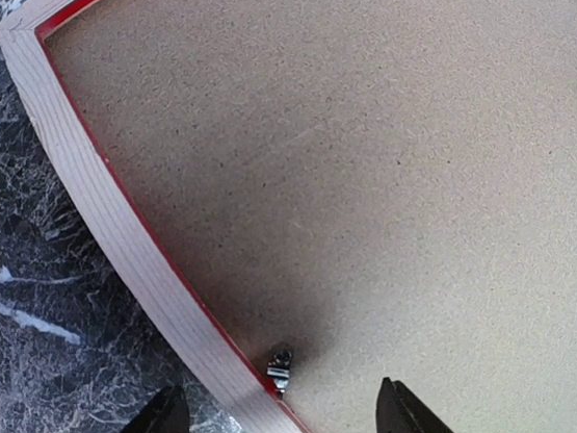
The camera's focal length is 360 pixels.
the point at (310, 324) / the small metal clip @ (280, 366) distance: 0.02 metres
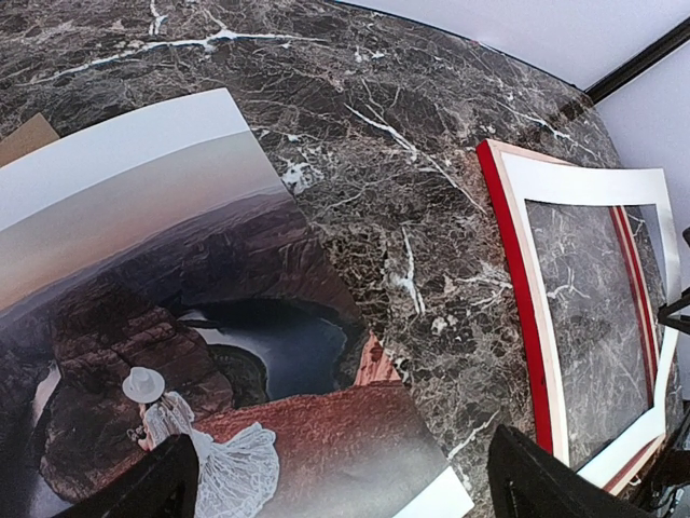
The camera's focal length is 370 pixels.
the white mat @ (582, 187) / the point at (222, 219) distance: 0.48 metres
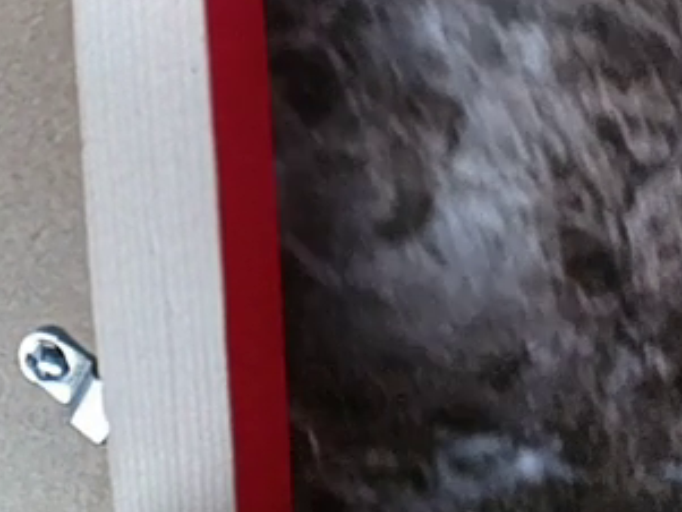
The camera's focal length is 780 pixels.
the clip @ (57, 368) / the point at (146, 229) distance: 0.03 metres
